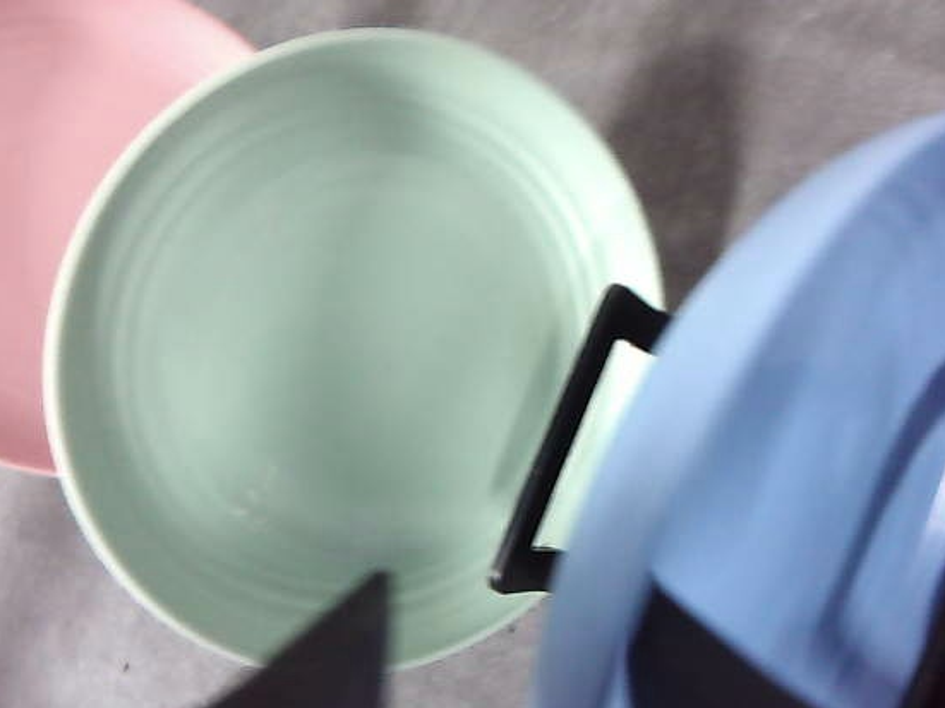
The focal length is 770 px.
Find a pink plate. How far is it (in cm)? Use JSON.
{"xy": [50, 81], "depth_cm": 31.2}
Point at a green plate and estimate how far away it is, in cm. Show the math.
Position in the image: (337, 275)
Endpoints: (209, 644), (461, 43)
Size in pixels = √((461 − 209)² + (644 − 43)²) = 652 px
Real size ≈ 19.0 cm
Depth = focal length × real size ÷ size in pixels = 770 × 19.0 ÷ 652 = 22.4 cm
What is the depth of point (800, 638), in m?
0.21
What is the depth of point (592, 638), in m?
0.11
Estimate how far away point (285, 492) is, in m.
0.25
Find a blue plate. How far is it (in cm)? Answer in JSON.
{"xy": [805, 462], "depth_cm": 18.7}
